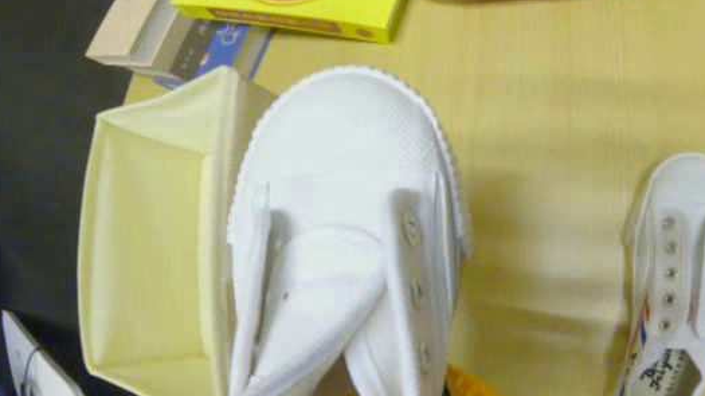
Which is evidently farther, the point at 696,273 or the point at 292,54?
the point at 292,54

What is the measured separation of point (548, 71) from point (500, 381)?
30.1 cm

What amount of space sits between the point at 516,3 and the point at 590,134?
6.81 inches

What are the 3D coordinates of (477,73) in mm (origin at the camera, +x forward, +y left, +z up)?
(363, -110, 129)

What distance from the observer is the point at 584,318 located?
27.7 cm

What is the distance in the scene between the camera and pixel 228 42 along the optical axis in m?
0.48

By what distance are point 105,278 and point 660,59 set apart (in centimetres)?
55.0

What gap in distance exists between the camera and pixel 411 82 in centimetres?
39.4

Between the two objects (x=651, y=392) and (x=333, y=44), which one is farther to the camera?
(x=333, y=44)

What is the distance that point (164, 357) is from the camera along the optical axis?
1.303ft

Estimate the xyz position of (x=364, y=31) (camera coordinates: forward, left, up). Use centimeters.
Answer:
(39.8, -0.7, 18.7)

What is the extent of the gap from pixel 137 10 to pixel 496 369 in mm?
625

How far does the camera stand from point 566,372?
0.899ft

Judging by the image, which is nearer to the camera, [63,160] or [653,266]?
[653,266]

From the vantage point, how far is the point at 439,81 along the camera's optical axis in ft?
1.25

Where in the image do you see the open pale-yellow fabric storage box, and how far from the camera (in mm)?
[144,250], 410 mm

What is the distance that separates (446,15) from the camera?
0.39 meters

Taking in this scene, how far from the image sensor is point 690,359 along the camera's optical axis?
0.20 m

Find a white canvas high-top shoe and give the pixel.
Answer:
[348,250]
